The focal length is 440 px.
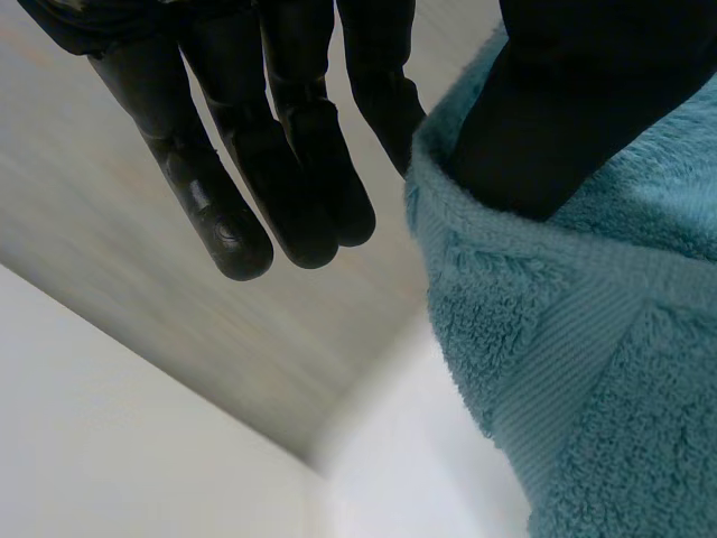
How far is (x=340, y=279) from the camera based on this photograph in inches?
23.35

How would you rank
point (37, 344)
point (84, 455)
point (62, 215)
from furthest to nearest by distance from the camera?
1. point (62, 215)
2. point (37, 344)
3. point (84, 455)

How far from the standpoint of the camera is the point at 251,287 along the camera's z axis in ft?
1.89

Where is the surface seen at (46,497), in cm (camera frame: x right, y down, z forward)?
(-22.7, 16.3, 31.6)

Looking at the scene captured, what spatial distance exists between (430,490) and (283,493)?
8.36 inches

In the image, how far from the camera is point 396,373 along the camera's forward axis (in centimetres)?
56.9

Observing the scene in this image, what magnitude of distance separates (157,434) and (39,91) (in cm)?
40.5

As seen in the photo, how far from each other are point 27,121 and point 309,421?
50.9 centimetres

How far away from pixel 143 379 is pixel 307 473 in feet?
0.80

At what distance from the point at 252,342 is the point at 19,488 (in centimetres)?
30.2

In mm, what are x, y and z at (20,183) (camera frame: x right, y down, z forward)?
(-395, -104, 508)

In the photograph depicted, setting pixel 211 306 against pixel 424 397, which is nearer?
pixel 424 397

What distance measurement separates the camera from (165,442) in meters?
0.45

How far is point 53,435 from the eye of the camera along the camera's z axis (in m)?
0.36

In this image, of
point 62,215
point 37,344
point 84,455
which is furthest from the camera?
point 62,215

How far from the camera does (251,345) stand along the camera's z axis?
0.59 metres

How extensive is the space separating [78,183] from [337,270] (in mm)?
329

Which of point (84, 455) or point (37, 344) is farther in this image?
point (37, 344)

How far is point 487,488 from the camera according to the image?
0.33m

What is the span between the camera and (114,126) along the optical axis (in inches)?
20.17

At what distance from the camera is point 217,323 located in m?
0.58

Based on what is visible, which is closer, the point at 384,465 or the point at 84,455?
the point at 84,455

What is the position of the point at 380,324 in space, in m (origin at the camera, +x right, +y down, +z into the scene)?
(0.029, 0.072, 0.615)
